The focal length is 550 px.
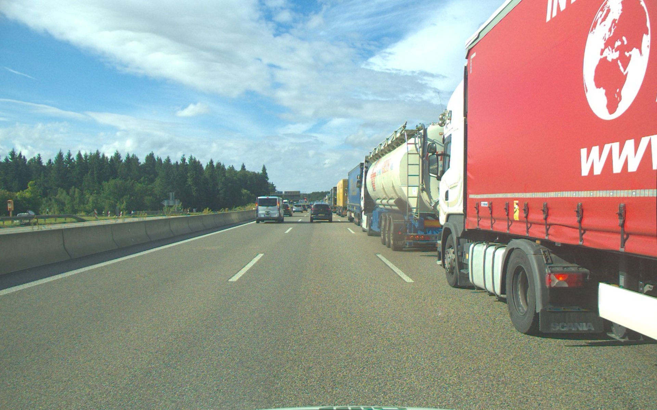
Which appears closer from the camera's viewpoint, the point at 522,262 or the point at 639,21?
the point at 639,21

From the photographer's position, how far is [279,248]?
18.8m

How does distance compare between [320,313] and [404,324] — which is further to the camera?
[320,313]

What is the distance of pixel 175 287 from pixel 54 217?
4727cm

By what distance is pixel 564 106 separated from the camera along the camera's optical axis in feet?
18.2

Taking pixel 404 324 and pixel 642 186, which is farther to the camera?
pixel 404 324

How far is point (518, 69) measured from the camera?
6776 millimetres

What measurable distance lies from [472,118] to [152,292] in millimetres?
6039

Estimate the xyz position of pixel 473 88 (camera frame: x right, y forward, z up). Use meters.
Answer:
(2.22, 8.78, 1.71)

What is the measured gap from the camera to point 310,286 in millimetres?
10249

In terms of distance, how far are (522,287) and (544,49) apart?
8.84 feet

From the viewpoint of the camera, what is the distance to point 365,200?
29.6m

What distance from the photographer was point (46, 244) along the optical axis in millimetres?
13597

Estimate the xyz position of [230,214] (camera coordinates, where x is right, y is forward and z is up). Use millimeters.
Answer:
(-7870, 42062, -934)

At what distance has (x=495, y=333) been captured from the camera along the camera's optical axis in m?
6.54

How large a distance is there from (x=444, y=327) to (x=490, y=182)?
86.6 inches

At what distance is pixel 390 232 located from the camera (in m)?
19.0

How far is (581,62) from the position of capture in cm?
524

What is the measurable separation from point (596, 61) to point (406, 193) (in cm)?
1173

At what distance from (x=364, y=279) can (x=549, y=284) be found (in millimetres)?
5502

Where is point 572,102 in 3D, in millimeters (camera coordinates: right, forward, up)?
(2342, 5420, 926)

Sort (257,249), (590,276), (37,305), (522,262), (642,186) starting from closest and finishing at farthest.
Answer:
(642,186)
(590,276)
(522,262)
(37,305)
(257,249)

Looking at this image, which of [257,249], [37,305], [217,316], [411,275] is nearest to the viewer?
[217,316]
